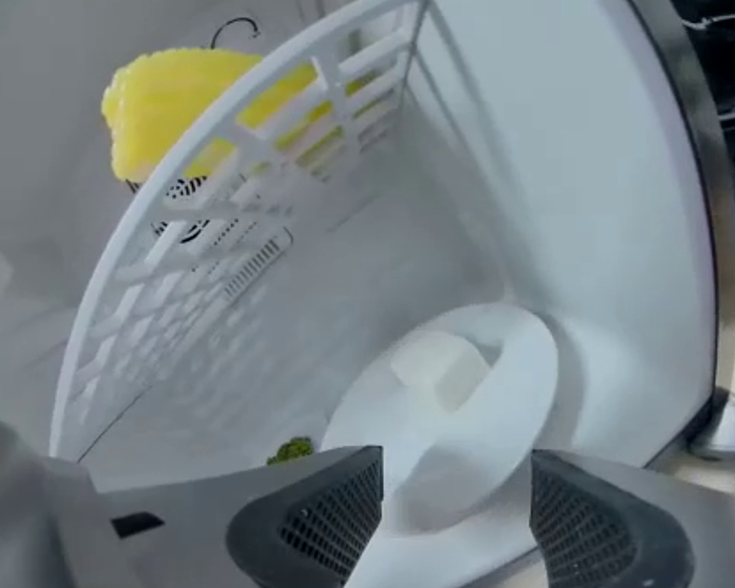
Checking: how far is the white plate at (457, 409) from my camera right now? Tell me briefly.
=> In camera coordinates, the white plate at (457, 409) has a depth of 119 mm.
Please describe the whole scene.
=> The view looks into a white compartment, which resembles the inside of a refrigerator, with an openwork white rack across it. A yellow object resembling corn is by the rack, while a white plate with a pale block on it and a small piece of something green lie elsewhere in the compartment. Two dark-tipped gripper fingers are visible in the foreground.
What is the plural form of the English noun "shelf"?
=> The plural form of "shelf" is "shelves".
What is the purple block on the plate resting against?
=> The block on the plate is white, not purple.
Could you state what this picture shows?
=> The picture shows a gripper reaching into a white compartment that contains a rack, a plate and a few food-like items.
